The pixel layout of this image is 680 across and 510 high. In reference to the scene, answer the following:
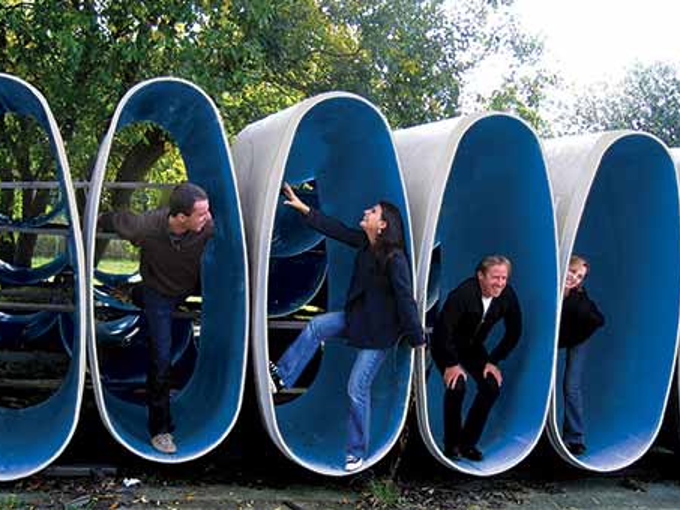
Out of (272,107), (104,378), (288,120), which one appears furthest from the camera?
(272,107)

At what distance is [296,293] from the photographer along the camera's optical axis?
8.38m

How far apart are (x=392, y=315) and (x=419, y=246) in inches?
17.4

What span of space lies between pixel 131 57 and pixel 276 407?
388cm

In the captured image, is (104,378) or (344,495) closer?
(344,495)

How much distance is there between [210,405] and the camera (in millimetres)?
5277

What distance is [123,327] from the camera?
8.24 meters

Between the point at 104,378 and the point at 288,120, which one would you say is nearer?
the point at 288,120

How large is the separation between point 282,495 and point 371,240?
1.51 m

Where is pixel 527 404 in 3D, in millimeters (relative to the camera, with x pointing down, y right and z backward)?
(923, 1160, -5323)

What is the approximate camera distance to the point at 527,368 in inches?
212

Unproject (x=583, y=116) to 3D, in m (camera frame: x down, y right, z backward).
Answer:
(-6.28, 11.00, -38.90)

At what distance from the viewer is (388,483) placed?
491 centimetres

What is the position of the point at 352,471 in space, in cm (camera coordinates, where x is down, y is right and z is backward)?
(122, 7, -486)

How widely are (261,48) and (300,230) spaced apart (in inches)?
108

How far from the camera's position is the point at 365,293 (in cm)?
492

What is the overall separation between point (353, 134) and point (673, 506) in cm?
294

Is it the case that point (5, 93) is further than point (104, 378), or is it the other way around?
point (104, 378)

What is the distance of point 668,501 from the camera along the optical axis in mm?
5133

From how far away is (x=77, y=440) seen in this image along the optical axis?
219 inches

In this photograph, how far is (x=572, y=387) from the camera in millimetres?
5458

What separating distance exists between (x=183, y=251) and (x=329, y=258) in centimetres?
173

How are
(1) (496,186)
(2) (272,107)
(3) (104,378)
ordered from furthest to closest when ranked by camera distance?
(2) (272,107)
(3) (104,378)
(1) (496,186)
